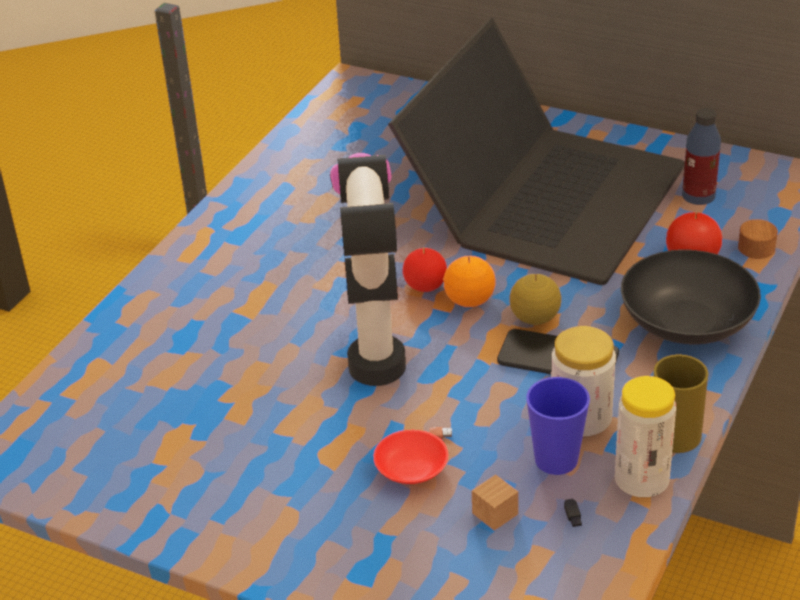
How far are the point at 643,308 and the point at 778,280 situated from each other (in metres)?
0.216

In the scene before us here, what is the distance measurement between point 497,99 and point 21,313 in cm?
169.3

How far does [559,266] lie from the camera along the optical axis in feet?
7.420

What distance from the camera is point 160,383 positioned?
2.114m

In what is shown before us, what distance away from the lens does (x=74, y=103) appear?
448.5 centimetres

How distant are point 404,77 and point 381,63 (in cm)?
6.7

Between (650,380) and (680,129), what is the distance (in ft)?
2.756

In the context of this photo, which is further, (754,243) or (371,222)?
(754,243)

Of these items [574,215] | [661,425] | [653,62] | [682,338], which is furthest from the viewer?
[653,62]

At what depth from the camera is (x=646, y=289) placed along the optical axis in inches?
86.62

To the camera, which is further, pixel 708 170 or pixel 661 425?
pixel 708 170

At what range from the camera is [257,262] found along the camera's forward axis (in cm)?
232.3

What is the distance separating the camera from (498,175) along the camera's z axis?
2420mm

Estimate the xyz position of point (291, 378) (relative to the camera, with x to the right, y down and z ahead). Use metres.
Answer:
(-0.150, 0.108, 2.110)

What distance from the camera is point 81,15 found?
476.4cm

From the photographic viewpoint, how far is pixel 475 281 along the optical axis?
85.42 inches

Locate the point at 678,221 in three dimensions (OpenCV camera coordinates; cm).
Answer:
(40.8, -11.5, 224.0)
